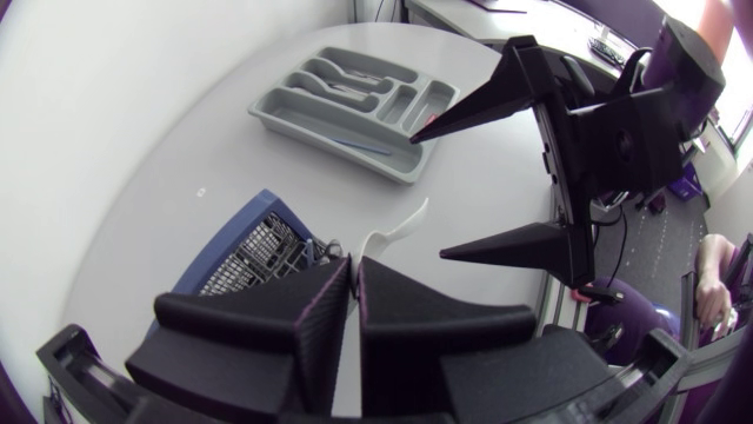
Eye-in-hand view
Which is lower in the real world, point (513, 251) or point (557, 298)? Point (557, 298).
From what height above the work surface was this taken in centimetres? 37.0cm.
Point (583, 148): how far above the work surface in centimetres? 28.6cm.
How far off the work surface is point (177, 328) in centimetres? 32.6cm.
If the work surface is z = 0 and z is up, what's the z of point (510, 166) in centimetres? 0.0cm.
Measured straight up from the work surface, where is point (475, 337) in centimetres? 32.5cm.
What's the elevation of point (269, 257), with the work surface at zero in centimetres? 12.0cm.
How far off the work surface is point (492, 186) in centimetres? 0.0cm.
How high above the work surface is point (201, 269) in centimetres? 21.9cm.
